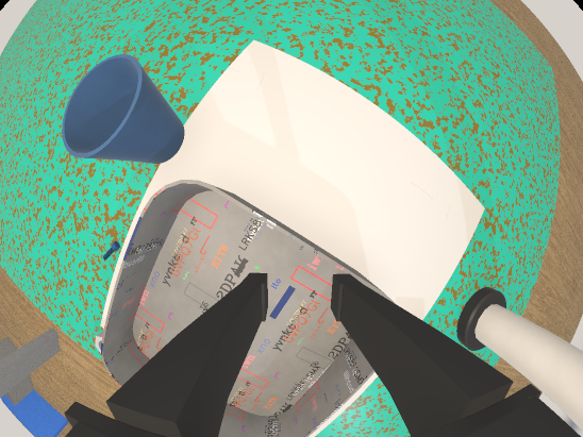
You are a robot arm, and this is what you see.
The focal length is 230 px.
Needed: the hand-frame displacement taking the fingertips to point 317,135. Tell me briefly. Move 2.1 cm right, 12.5 cm up and 7.4 cm forward.
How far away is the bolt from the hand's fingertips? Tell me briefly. It's 21.6 cm.
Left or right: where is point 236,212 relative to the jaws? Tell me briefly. For point 236,212, it's left.
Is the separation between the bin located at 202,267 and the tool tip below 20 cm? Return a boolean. true
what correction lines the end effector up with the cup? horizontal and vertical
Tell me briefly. 16.2 cm left and 14.9 cm up.
